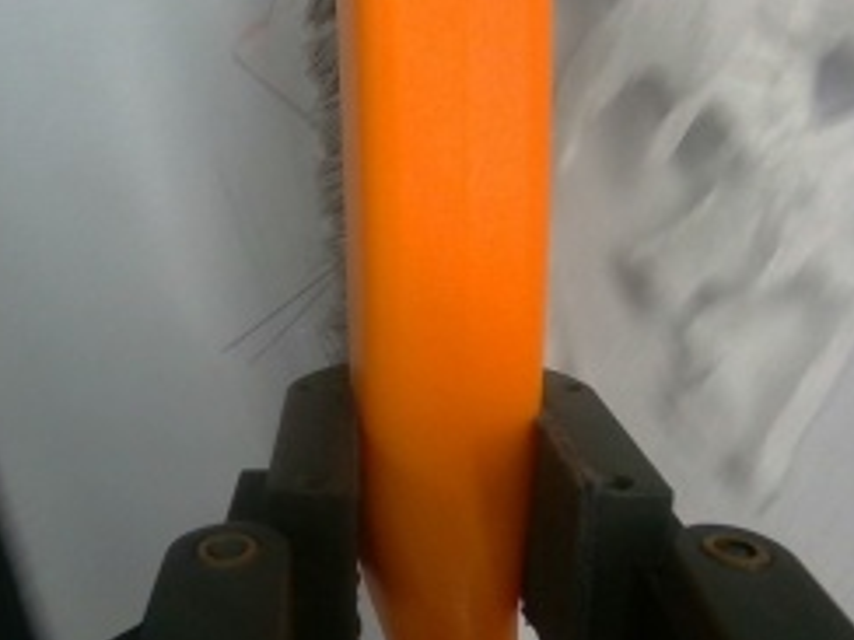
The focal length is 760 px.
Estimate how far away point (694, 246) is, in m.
0.168
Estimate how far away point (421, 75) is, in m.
0.080
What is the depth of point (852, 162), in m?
0.168
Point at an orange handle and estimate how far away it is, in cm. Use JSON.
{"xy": [446, 29], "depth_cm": 7.9}
